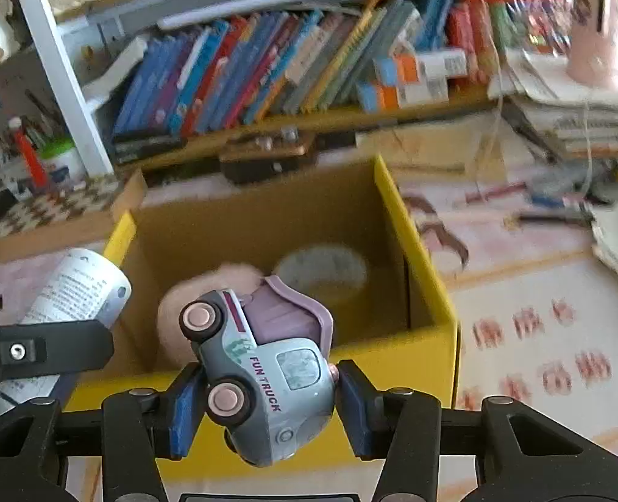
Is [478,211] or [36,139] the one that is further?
[36,139]

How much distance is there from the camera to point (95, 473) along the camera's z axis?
0.971 ft

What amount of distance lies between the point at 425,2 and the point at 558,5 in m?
0.247

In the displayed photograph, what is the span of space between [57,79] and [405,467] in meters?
0.747

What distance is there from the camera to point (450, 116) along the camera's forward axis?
0.703m

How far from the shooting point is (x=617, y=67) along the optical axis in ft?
1.640

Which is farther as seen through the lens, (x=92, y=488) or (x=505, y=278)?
(x=505, y=278)

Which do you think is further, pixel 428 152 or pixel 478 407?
pixel 428 152

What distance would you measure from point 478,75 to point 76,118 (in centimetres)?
67.2

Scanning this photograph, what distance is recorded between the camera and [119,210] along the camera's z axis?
614 mm

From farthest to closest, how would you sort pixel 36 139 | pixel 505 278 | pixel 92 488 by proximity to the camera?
pixel 36 139 > pixel 505 278 > pixel 92 488

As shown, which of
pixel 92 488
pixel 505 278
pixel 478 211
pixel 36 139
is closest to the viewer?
pixel 92 488

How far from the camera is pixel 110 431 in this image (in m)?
0.073

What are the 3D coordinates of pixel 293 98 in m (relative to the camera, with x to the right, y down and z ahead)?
(-0.024, -0.259, 0.746)

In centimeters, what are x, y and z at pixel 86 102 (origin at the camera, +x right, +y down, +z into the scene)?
(-36.5, -25.2, 66.5)

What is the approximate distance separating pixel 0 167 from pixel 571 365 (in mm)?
1050

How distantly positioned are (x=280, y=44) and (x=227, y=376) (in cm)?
68.3

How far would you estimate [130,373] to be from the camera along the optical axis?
1.097ft

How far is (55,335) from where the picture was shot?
0.126m

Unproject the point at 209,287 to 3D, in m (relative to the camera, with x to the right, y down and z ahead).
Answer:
(-0.075, 0.028, 0.338)

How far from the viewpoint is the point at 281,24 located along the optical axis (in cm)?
67.3

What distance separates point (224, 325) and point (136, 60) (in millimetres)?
669

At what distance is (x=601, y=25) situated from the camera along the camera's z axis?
46.0 centimetres
